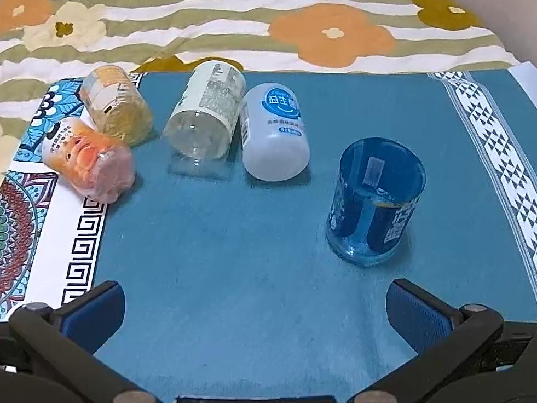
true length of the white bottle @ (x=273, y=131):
9 centimeters.
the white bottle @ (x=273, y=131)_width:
5 centimeters.
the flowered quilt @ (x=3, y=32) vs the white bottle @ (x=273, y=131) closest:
The white bottle.
